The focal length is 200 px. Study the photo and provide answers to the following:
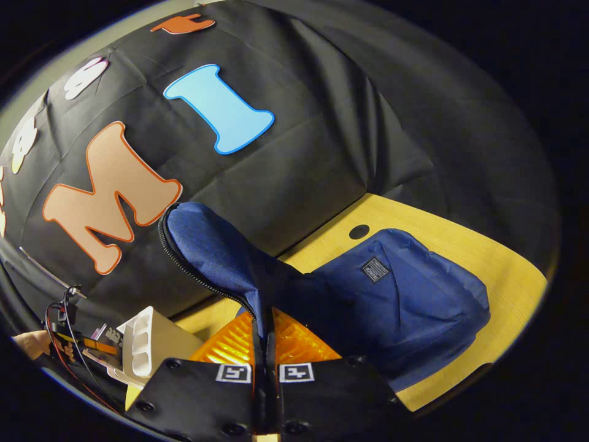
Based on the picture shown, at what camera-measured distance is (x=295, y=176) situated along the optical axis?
1.497ft

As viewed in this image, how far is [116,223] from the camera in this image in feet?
1.093

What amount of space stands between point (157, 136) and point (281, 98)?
1.014ft

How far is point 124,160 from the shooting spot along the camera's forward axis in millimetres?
305

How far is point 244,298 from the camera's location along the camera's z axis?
0.385 ft

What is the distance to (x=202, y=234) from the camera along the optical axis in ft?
0.393

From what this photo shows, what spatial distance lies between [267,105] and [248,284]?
1.458 ft

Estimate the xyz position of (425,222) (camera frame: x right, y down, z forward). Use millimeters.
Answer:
(301, 1, 377)

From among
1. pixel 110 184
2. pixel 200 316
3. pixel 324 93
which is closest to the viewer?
pixel 110 184

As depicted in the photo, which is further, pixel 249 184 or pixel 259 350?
pixel 249 184

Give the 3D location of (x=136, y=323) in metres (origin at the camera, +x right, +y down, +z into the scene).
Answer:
(-0.406, 0.312, 0.325)

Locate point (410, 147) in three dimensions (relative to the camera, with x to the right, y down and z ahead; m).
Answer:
(0.382, -0.263, 0.511)

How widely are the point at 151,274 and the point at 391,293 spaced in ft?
1.873

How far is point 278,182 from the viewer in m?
0.448

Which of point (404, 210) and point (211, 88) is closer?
point (211, 88)

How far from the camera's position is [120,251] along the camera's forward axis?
0.354m

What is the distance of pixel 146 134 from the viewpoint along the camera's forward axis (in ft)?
1.025

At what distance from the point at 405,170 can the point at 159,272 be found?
0.819 meters

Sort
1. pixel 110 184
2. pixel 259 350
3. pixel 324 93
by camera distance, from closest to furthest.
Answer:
pixel 259 350 → pixel 110 184 → pixel 324 93

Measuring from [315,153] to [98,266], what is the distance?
68.8cm

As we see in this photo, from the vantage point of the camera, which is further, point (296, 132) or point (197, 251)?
point (296, 132)

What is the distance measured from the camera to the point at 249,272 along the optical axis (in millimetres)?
124

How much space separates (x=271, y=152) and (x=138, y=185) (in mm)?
325
